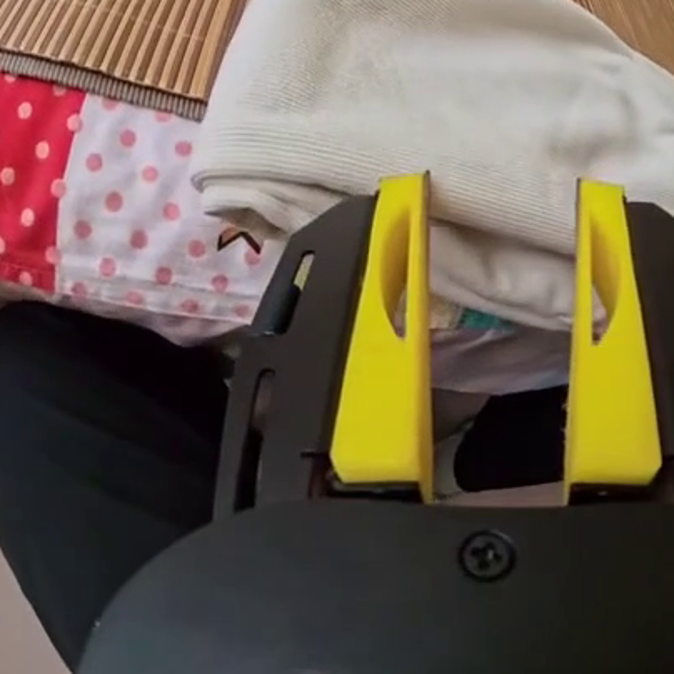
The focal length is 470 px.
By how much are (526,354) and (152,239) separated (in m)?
0.338

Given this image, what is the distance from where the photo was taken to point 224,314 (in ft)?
0.947

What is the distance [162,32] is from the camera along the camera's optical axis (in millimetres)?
269

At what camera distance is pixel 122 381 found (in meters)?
0.324

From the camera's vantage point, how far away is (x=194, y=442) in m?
0.337

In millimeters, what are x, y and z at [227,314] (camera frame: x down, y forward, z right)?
(-11, 288, -65)

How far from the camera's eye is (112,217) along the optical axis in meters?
0.264

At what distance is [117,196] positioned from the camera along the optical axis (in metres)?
0.263

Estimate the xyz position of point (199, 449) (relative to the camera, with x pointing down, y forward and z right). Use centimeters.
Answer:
(7.9, 33.6, -9.7)

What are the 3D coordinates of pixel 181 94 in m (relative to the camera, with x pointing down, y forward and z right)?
(-0.137, 0.267, -0.105)

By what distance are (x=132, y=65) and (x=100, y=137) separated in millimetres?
50

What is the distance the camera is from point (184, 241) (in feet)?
0.887

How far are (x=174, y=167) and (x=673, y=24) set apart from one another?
0.921 meters

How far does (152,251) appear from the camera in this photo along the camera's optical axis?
27.0 cm

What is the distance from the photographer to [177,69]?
0.270m
